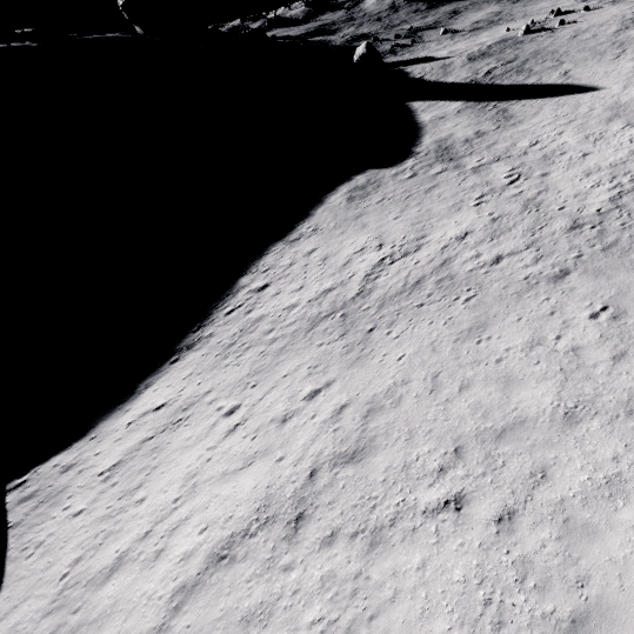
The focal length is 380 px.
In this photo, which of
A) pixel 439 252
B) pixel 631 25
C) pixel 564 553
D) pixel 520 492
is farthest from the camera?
pixel 631 25

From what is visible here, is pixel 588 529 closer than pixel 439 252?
Yes

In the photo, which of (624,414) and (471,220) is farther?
(471,220)

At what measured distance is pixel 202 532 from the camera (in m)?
10.8

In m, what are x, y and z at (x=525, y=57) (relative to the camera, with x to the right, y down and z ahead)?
(23.25, -28.84, 41.65)

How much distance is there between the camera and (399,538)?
844cm

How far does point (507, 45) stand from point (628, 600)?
196ft

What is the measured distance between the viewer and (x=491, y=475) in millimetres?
8703

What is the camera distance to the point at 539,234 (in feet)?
53.3

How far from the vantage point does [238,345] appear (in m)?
18.3

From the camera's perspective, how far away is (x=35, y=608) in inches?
427

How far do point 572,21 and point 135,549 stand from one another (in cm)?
7087

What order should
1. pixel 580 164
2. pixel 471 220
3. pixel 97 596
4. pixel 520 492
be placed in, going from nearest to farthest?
1. pixel 520 492
2. pixel 97 596
3. pixel 471 220
4. pixel 580 164

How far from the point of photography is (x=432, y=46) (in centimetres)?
7105

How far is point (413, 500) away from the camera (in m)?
8.99

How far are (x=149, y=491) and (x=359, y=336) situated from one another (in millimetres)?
9269

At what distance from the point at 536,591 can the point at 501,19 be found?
319 feet

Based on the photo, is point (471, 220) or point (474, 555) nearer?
point (474, 555)

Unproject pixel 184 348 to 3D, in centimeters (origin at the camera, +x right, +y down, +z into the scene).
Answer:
(-676, 167, 1965)

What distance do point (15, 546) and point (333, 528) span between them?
11.3 m

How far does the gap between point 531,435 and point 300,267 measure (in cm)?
1544

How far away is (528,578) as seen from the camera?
688cm

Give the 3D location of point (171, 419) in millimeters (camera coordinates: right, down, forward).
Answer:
(-5975, 4254, 15750)
